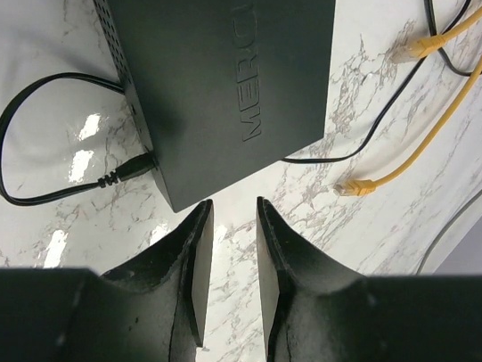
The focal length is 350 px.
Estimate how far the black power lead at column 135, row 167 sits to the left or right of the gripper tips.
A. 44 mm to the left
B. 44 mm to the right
A
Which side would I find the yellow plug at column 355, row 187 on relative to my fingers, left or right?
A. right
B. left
A
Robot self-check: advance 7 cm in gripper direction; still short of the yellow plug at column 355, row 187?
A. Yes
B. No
A
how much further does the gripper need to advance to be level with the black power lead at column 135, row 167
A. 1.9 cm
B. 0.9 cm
A
